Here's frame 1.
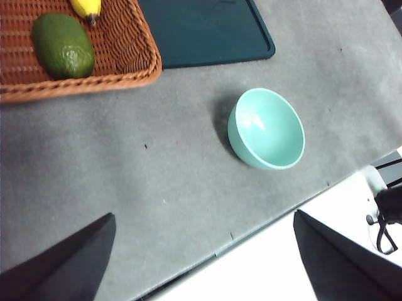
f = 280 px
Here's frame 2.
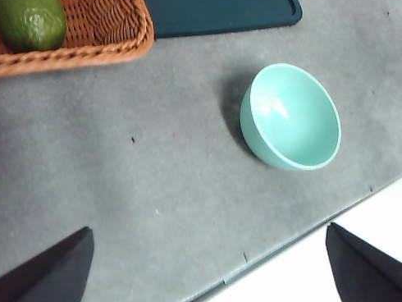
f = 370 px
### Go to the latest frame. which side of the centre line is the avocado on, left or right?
left

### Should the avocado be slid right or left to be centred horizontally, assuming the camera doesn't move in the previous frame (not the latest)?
right

